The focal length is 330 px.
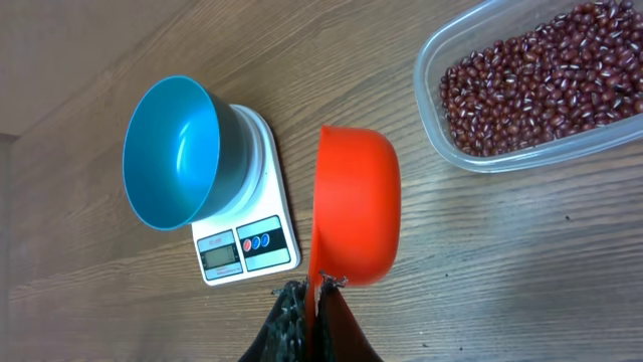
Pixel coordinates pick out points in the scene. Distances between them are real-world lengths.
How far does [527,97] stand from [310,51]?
0.800 feet

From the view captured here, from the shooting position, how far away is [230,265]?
0.404 metres

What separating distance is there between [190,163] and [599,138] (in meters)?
0.404

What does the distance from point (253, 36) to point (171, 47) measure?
18.2cm

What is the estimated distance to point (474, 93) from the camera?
0.258 m

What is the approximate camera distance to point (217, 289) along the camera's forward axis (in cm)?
43.6

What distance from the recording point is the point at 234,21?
46.2 centimetres

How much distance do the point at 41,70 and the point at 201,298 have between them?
0.542m

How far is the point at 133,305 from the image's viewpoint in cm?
52.7

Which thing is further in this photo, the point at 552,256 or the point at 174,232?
the point at 174,232

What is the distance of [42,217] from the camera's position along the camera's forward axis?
721 millimetres

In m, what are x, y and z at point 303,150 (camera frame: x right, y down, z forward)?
(-0.017, -0.034, 0.384)

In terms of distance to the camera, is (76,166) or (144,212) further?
(76,166)

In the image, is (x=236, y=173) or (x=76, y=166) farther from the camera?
(x=76, y=166)

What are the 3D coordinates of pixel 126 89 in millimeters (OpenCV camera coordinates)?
(-352, -163, 592)

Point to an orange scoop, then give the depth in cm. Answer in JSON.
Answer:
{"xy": [358, 205], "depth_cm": 9.5}

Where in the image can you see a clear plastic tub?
(433, 127)

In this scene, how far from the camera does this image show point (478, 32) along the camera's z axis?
0.808 ft

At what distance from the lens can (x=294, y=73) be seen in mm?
400
